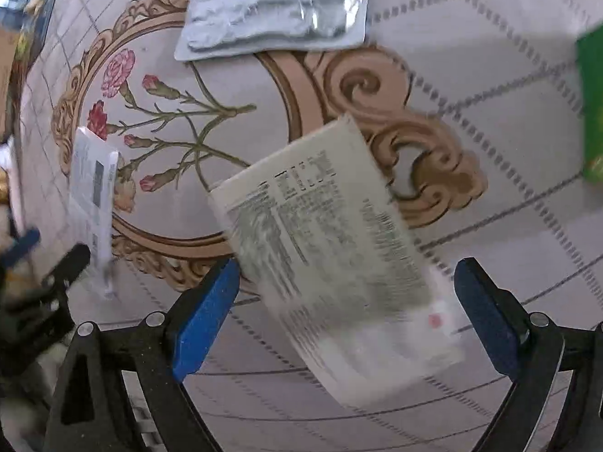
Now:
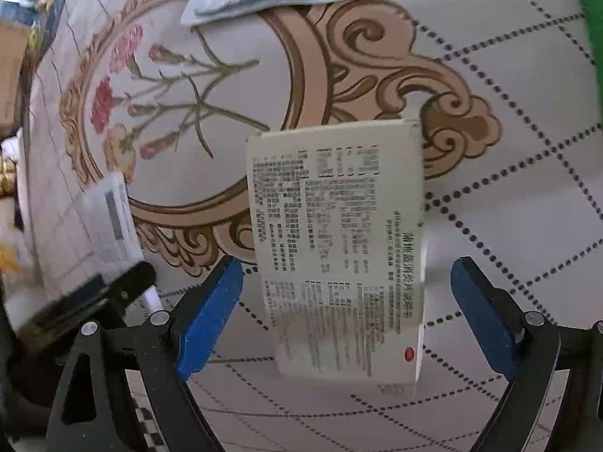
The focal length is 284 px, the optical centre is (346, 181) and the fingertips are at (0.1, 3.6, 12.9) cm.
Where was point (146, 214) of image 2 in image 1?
[149, 243]
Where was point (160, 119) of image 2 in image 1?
[159, 153]
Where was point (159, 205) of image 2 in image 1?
[162, 236]
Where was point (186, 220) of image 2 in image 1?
[191, 252]
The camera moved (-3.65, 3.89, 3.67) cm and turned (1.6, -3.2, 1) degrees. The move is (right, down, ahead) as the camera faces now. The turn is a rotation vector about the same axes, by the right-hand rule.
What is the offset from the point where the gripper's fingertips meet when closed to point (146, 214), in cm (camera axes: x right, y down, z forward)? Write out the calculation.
Match in image 1: (149, 243)
Lens distortion: too large to triangulate
Depth by eye ≈ 15.6 cm
Right of the camera ≈ -13.5 cm
Down from the camera ≈ 2.3 cm
Offset = (right, down, depth) − fingertips = (-13.5, 2.3, 15.6) − (0.1, 3.6, 12.9) = (-13.6, -1.3, 2.7) cm
Would the fingertips close on that exact spot? no
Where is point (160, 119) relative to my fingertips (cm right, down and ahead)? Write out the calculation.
Match in image 1: (159, 153)
Lens distortion: too large to triangulate
Depth by eye ≈ 14.9 cm
Right of the camera ≈ -11.8 cm
Down from the camera ≈ -3.9 cm
Offset = (right, down, depth) − fingertips = (-11.8, -3.9, 14.9) − (0.1, 3.6, 12.9) = (-11.9, -7.5, 2.0) cm
Would the fingertips close on that exact spot? no
